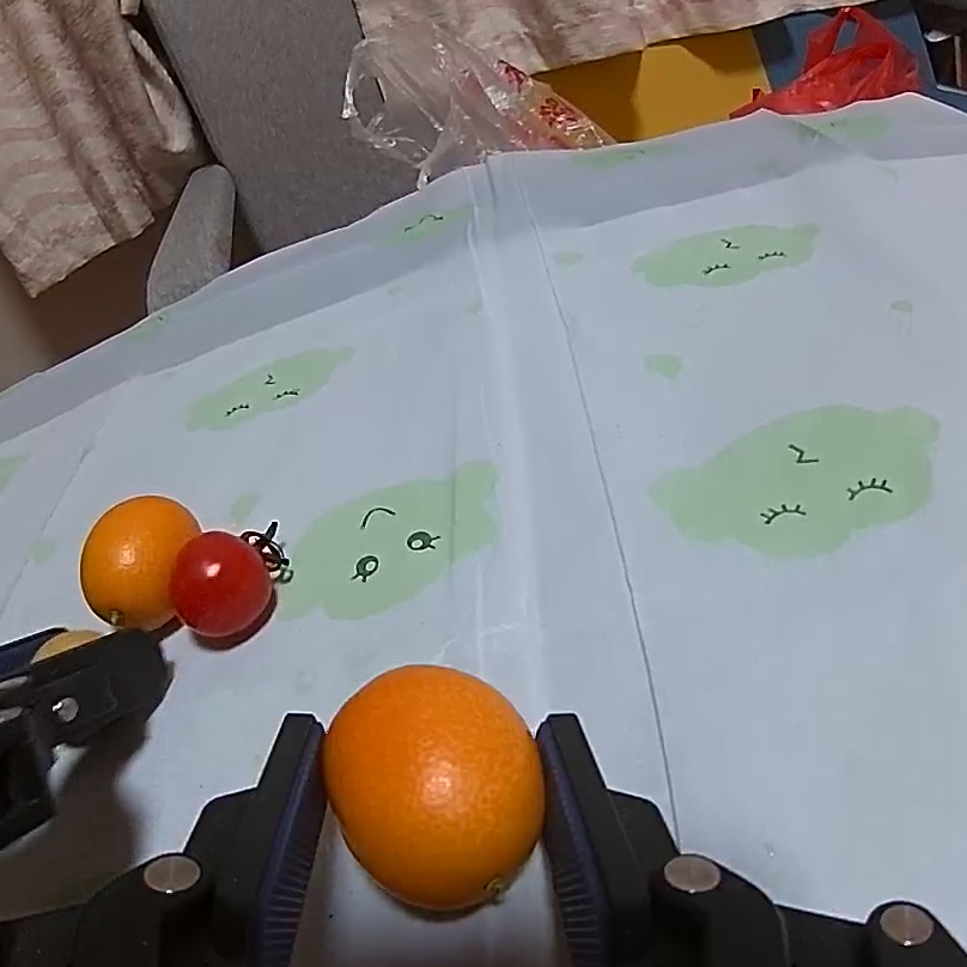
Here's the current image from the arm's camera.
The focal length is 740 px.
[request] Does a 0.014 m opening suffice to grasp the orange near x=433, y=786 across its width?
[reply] No
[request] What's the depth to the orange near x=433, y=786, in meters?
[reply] Approx. 0.102 m
